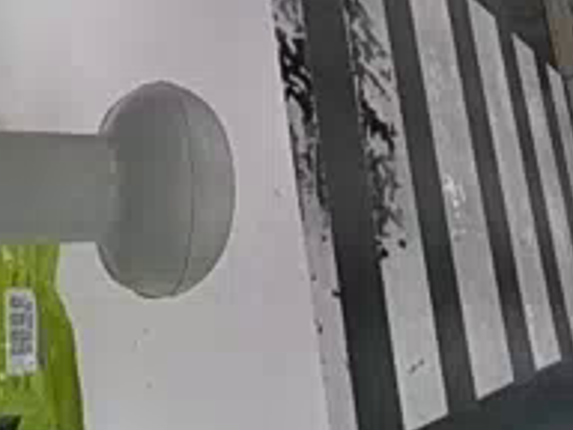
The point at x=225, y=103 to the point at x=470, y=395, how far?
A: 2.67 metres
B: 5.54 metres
A
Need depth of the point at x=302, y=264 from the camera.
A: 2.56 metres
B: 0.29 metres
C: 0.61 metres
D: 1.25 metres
C
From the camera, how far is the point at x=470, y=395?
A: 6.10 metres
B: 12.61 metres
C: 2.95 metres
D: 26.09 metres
C
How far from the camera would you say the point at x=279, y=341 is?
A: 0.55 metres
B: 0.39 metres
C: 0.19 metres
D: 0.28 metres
A
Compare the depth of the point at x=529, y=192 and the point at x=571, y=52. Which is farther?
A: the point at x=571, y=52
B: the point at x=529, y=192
A
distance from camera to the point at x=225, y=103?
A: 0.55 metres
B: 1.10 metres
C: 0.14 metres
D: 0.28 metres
A
